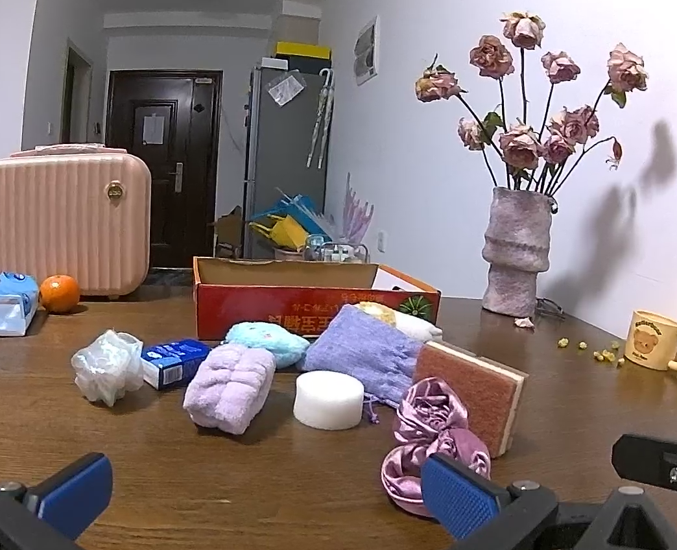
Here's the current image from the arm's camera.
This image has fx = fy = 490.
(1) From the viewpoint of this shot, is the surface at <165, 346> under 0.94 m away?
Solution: Yes.
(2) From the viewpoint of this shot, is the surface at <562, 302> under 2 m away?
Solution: Yes.
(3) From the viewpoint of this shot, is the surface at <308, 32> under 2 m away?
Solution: No.
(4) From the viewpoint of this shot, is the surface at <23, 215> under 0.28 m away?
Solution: No.
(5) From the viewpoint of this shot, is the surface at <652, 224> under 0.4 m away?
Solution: No.
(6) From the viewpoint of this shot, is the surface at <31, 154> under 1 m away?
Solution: Yes.
